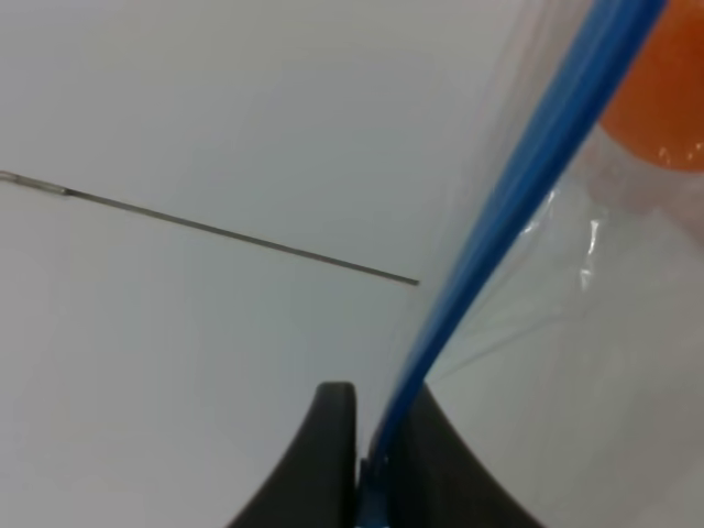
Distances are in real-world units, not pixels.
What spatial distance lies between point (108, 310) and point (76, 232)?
0.048 m

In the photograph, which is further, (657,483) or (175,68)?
(175,68)

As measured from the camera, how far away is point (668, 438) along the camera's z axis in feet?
0.872

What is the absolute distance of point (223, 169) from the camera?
0.386m

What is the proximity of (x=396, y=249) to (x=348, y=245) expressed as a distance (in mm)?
28

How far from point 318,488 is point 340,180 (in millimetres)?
314

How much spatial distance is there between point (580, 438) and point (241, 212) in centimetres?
21.8

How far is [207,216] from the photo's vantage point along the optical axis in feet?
1.267

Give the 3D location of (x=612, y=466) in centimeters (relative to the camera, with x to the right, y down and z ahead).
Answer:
(10.1, 7.9, 26.9)

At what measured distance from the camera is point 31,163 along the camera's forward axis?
15.20 inches

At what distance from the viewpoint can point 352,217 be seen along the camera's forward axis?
1.272ft

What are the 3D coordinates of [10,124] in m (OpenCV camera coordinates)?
(-0.199, -0.082, 0.386)

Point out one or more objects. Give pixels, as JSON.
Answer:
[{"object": "blue strip", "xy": [517, 187]}]

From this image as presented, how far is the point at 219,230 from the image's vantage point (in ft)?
1.274

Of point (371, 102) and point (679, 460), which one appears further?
point (371, 102)

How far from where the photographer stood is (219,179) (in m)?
0.386

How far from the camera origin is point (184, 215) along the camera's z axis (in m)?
0.387
